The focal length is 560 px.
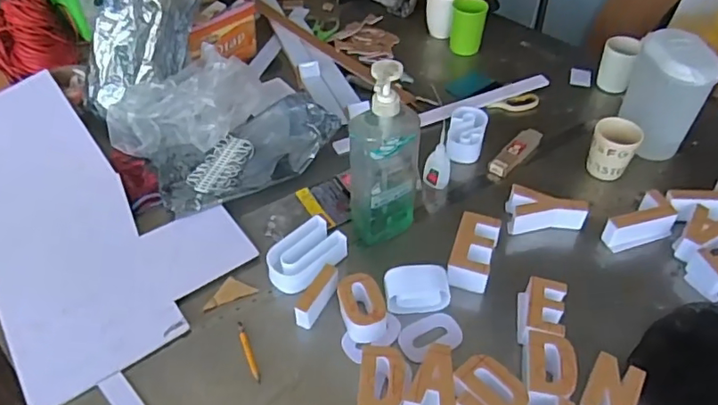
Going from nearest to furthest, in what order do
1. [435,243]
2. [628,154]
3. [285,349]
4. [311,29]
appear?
[285,349], [628,154], [435,243], [311,29]

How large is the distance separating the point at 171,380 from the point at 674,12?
1.71 m

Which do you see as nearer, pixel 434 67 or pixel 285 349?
pixel 285 349

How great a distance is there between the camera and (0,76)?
3.782ft

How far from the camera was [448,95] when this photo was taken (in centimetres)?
114.8

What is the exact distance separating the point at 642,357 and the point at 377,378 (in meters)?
0.34

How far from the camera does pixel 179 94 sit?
2.975 feet

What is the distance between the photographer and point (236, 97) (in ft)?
3.17

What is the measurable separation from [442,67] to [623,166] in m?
0.51

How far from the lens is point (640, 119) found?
3.202ft

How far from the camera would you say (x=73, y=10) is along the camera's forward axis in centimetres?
121.9

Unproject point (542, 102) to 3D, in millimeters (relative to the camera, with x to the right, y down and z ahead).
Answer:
(364, -199, 1112)

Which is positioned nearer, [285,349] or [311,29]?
[285,349]

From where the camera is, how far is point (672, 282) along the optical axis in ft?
2.74

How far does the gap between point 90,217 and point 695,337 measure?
869mm

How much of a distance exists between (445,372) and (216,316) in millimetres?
316

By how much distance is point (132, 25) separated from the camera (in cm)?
97.0

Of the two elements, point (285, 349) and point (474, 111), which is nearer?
point (285, 349)

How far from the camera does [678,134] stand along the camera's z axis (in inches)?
37.45

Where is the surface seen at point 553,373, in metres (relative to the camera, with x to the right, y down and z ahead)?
(0.235, 0.206, 0.676)

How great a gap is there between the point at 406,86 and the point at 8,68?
80.9cm

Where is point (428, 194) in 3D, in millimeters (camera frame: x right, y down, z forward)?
(120, -13, 958)

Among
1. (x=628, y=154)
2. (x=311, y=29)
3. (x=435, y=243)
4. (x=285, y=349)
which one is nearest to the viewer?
(x=285, y=349)
